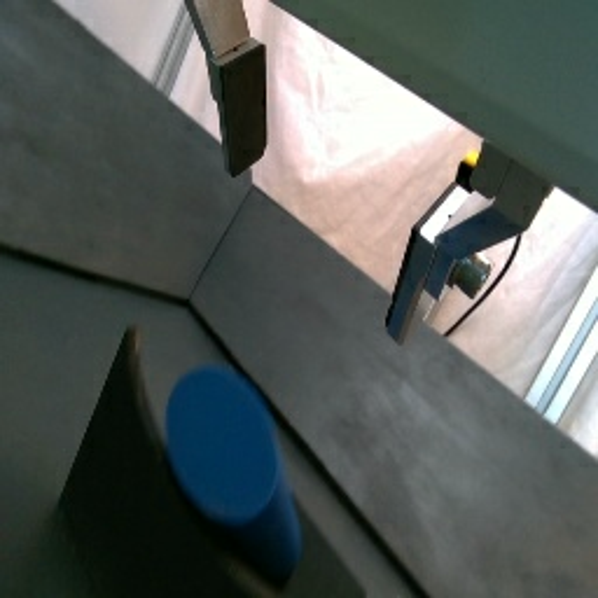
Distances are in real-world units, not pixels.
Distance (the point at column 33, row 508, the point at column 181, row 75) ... 92.2 centimeters
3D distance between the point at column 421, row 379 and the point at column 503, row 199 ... 33.7 centimeters
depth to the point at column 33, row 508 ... 16.5 centimeters
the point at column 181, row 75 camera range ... 92.2 centimeters
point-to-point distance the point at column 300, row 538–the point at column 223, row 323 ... 27.1 centimeters
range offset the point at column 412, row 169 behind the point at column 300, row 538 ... 37.2 centimeters
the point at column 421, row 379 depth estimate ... 40.0 centimeters
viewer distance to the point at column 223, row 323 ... 44.6 centimeters
